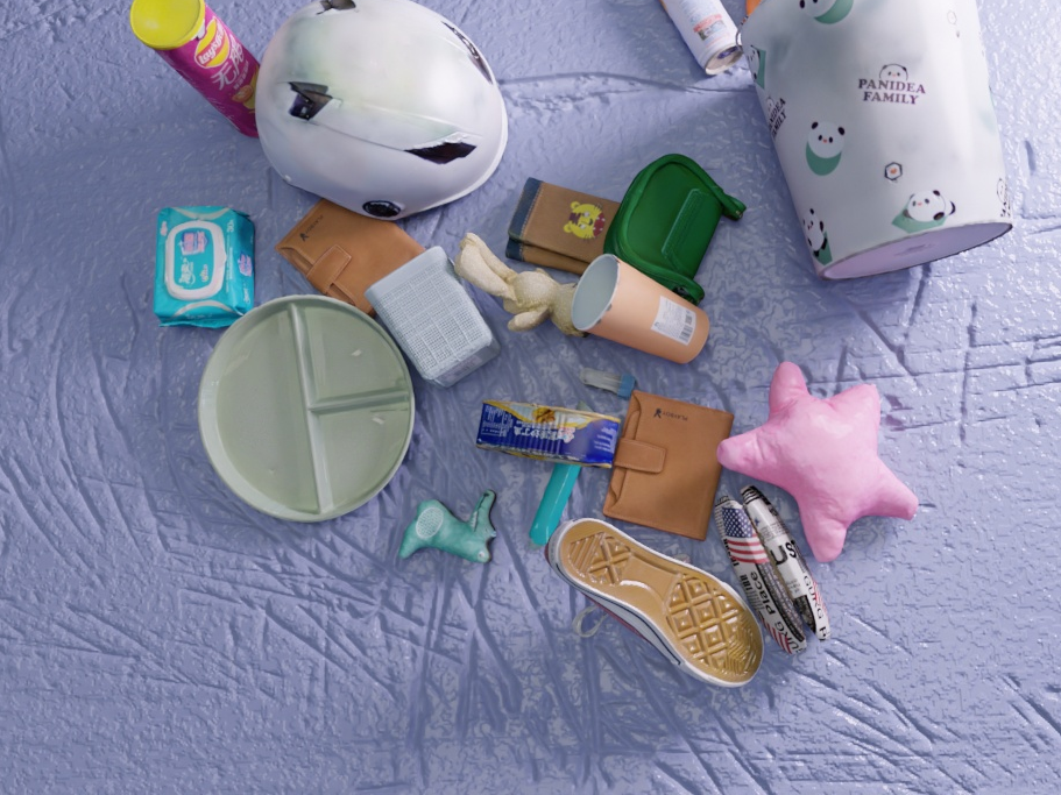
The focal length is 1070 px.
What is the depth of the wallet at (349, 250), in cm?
113.2
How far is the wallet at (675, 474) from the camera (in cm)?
106.1
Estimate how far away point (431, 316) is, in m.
1.034
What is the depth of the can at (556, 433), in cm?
104.5
